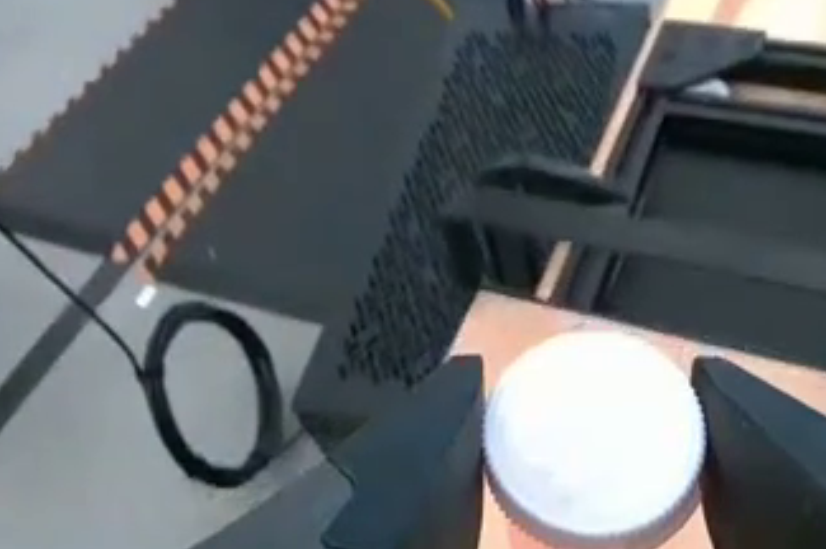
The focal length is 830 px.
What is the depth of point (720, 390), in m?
0.094
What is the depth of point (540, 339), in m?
0.210
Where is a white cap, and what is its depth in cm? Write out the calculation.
Position in the image: (593, 418)
Edges: (585, 546), (603, 331)
Span in the image = √((603 - 585)² + (546 - 331)²) = 216 px
Actual span ≈ 2.8 cm
Distance from the camera = focal length · actual span / span in the image = 830 · 2.8 / 216 = 10.8 cm
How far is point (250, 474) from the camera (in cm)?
125.3
